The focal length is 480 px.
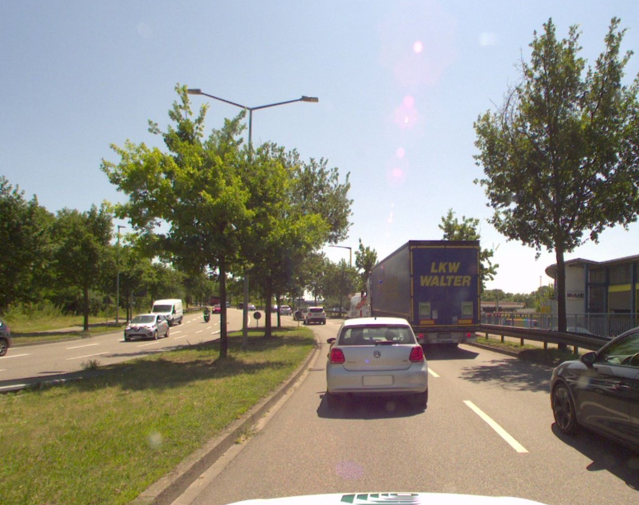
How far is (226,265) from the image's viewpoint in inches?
608

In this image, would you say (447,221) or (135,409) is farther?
(447,221)

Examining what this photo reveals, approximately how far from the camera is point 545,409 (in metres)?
6.71

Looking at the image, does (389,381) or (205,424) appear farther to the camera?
(389,381)

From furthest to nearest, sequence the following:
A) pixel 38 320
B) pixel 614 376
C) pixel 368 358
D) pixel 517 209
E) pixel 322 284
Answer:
1. pixel 322 284
2. pixel 38 320
3. pixel 517 209
4. pixel 368 358
5. pixel 614 376

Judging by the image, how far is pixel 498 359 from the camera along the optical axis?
549 inches

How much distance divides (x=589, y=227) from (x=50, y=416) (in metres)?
14.1

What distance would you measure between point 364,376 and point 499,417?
82.1 inches

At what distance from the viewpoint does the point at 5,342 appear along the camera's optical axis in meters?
20.7

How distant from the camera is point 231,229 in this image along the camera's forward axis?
15.3m

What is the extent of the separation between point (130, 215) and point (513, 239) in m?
12.2

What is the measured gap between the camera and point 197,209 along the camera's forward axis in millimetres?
13217

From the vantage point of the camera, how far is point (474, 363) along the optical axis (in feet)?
42.1

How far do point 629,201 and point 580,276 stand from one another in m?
27.5

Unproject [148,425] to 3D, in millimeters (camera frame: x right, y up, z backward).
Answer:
(-2067, -2106, -5934)

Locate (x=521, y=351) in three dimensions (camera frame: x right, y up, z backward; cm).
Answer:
(647, -307, -1431)

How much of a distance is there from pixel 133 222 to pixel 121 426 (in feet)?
27.7

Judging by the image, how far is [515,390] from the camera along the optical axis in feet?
27.6

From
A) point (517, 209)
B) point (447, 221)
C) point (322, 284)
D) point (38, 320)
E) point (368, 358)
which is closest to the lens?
point (368, 358)

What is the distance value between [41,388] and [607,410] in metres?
9.50

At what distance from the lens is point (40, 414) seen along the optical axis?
7331mm

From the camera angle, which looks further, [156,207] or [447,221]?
[447,221]

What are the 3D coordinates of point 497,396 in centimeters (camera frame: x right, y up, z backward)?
(318, -252, -794)
